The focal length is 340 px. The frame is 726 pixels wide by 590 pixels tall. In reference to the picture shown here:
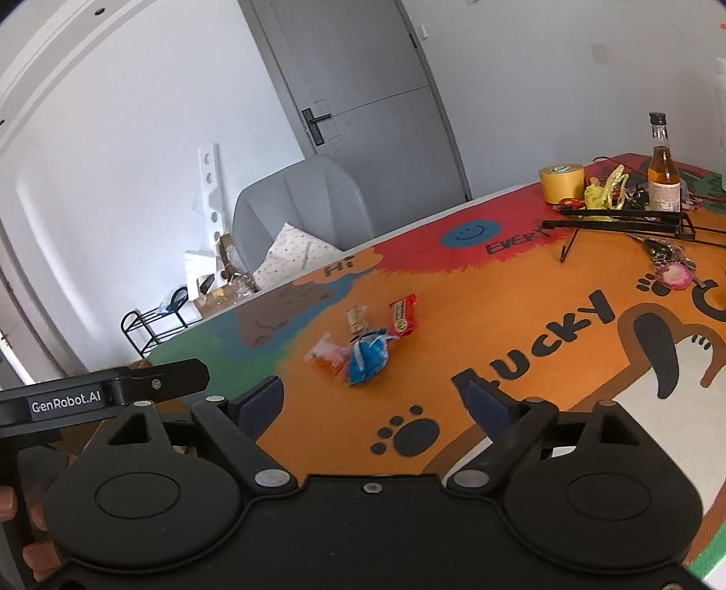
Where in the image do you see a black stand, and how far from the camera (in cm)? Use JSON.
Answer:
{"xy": [622, 223], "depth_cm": 33.6}

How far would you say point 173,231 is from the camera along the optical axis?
6.111 feet

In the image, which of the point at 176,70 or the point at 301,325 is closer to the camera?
the point at 301,325

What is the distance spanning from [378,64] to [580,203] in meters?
1.728

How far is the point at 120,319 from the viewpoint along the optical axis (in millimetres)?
2057

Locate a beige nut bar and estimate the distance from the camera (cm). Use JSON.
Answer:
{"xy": [356, 318], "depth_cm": 37.9}

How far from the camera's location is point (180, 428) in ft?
0.253

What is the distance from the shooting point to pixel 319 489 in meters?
0.054

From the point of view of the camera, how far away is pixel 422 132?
72.65 inches

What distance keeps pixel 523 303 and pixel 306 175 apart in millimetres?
992

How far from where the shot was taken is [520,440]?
0.069 m

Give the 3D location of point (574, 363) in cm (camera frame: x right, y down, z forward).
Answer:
(16.1, 5.1, 23.3)

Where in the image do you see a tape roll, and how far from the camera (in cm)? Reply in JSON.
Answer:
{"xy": [561, 181], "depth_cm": 44.6}

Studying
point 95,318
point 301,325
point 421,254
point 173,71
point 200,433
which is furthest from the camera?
point 95,318

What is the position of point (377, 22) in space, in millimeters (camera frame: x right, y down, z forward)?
(30, -1614, 1490)

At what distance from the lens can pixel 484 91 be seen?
4.069 ft

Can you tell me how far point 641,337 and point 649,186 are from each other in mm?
281

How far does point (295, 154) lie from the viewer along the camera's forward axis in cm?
181.2

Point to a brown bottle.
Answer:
[664,170]

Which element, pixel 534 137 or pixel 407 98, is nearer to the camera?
pixel 534 137

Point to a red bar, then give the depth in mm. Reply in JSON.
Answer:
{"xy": [403, 313], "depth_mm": 347}

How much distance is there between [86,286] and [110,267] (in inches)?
13.42
